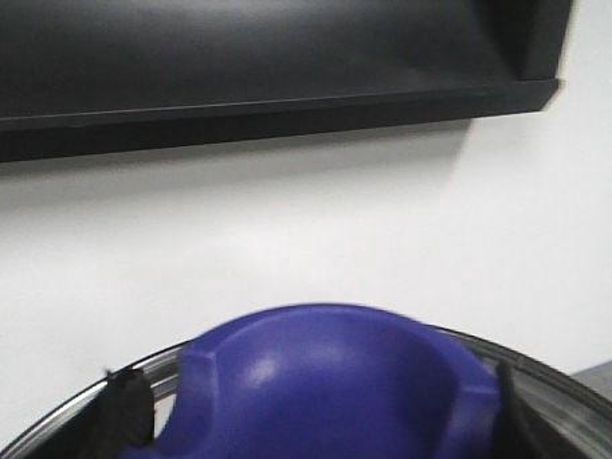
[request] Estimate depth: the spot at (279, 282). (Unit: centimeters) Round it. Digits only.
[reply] 49
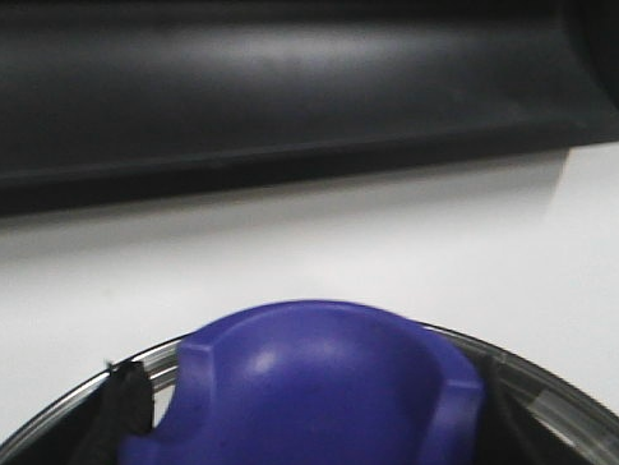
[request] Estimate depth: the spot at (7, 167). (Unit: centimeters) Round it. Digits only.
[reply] 31
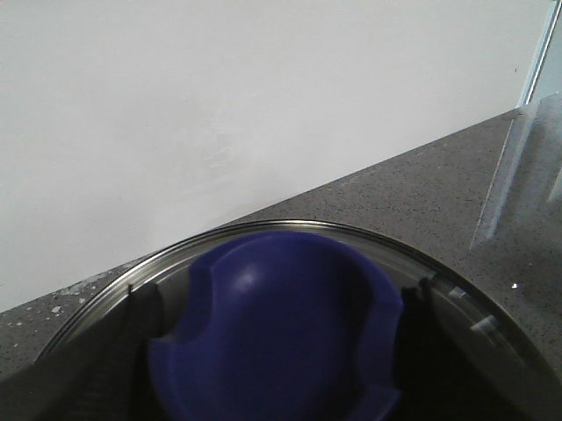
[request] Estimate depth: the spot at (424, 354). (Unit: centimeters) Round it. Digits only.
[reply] 9
